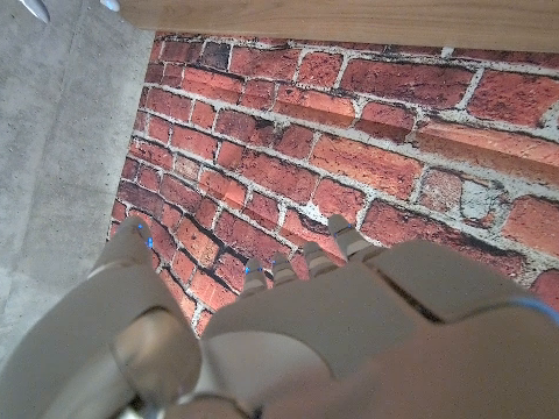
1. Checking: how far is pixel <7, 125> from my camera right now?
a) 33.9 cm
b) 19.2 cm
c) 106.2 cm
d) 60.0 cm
d)
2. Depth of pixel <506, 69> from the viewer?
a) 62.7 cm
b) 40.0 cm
b)
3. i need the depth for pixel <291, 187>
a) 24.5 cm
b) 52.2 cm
b)
